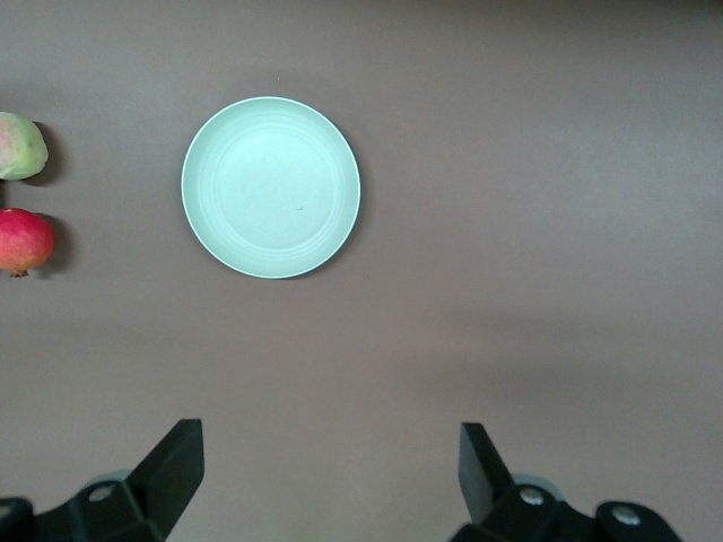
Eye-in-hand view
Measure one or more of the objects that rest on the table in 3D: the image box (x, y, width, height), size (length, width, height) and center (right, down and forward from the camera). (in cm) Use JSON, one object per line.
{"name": "light green plate", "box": [182, 97, 178, 182], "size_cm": [22.0, 21.9, 1.9], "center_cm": [-11.5, -10.4, 56.1]}

